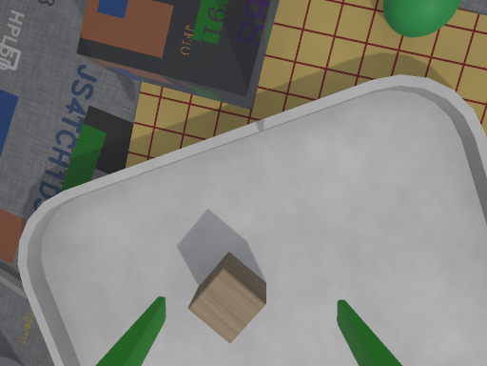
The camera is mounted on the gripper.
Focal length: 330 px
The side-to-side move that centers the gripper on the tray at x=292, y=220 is 3 cm to the right.
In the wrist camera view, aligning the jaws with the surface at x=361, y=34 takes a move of 7 cm to the right and 14 cm up.
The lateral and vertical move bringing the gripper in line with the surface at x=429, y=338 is 12 cm to the right and 6 cm down.
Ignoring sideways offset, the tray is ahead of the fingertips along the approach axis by 9 cm.
